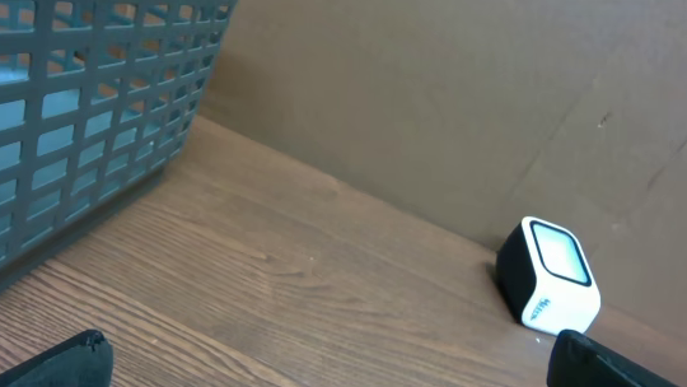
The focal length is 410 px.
3D dist the spot at pixel x=410, y=22 to the spot at pixel x=132, y=186 (inches) ... 15.7
the spot at pixel x=410, y=22 vs the spot at pixel x=132, y=186 farther ... spot at pixel x=410, y=22
camera-to-spot at pixel x=636, y=135 distance (inches) ... 21.4
distance from camera to the spot at pixel x=400, y=0 (inches) ... 21.5
the spot at pixel x=262, y=371 or the spot at pixel x=392, y=96 in front ... spot at pixel x=262, y=371
lens-to-spot at pixel x=144, y=302 distance (inches) ... 11.7
